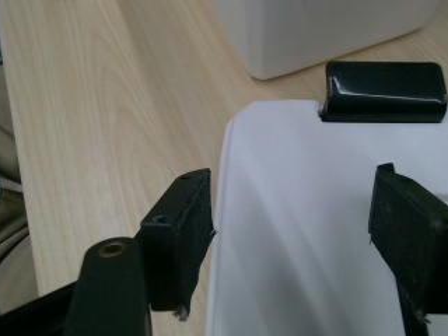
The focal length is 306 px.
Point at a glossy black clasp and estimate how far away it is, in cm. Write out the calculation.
Location: (384, 91)
Edge pixels: (326, 92), (446, 92)
Span in pixels = 446 - 326 = 120 px
Actual span ≈ 6.5 cm
Depth = focal length * actual span / span in pixels = 306 * 6.5 / 120 = 16.6 cm
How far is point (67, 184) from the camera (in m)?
0.190
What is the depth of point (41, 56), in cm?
23.9
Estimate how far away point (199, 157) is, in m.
0.198
